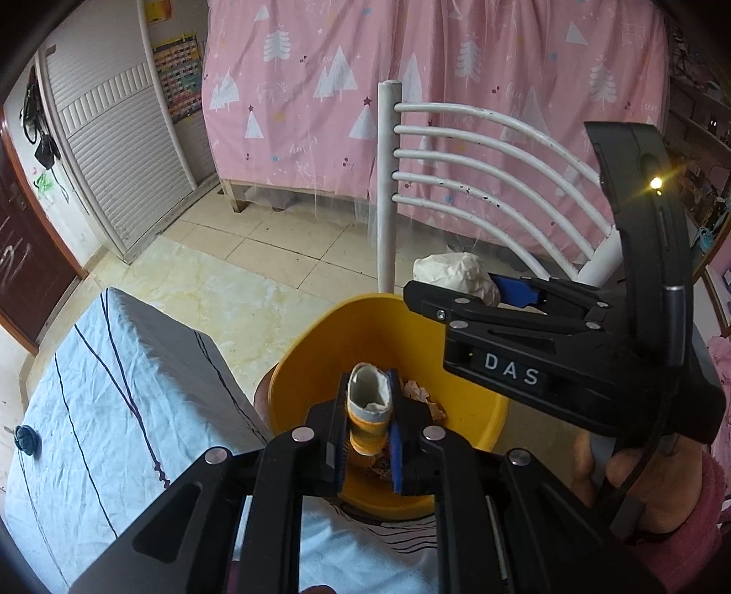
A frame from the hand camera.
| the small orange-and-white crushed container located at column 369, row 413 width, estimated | 0.6 inches |
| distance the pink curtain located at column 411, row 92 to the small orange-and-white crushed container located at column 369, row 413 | 41.3 inches |
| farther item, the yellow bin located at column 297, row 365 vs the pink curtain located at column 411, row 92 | the pink curtain |
